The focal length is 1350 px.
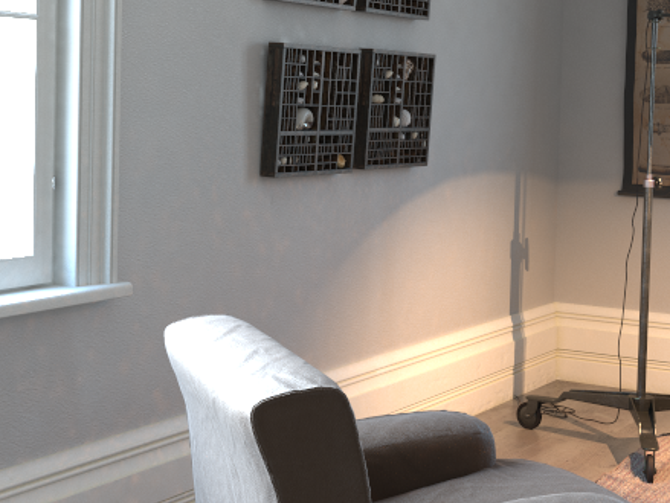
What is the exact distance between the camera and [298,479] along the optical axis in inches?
89.7

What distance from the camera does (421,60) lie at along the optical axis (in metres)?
4.86

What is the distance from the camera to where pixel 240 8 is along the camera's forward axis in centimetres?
401

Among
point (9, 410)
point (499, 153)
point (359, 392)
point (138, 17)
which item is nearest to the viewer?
point (9, 410)

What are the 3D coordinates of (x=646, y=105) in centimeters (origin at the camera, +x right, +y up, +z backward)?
(138, 65, -597)

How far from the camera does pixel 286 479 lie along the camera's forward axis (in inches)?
89.6

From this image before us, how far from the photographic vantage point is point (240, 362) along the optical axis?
2492mm

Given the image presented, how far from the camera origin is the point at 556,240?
6.30 meters

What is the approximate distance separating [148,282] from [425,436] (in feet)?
3.45

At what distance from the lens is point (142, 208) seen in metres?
3.70

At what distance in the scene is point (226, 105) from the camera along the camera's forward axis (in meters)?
3.99

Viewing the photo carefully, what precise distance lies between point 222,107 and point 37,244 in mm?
804

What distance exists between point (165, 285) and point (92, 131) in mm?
552

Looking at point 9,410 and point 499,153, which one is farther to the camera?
point 499,153

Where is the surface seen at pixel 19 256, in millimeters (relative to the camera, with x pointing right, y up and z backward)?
(-782, -12, -3367)

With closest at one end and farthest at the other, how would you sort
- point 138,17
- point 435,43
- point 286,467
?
1. point 286,467
2. point 138,17
3. point 435,43

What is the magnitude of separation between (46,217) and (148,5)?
2.15 feet

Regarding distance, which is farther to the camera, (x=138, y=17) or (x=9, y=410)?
(x=138, y=17)

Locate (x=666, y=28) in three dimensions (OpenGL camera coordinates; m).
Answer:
(1.46, 0.98, -5.89)

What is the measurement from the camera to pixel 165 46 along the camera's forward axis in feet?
12.2

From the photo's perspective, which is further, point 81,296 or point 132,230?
point 132,230

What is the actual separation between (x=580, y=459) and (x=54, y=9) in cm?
259

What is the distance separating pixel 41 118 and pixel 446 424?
1.26m
